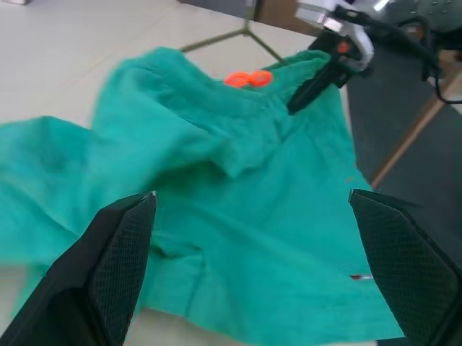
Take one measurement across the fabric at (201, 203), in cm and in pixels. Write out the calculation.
Physical span: about 18.6 cm
Opposite edges: (201, 71), (201, 326)
Apparent span = 326 - 71 = 255 px
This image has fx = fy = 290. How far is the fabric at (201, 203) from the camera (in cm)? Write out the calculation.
Distance from the camera = focal length * physical span / apparent span = 290 * 18.6 / 255 = 21.2 cm
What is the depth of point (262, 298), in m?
0.20
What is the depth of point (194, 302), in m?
0.18
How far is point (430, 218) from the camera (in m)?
0.07
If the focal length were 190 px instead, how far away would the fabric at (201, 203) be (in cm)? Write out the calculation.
Distance from the camera = focal length * physical span / apparent span = 190 * 18.6 / 255 = 13.9 cm
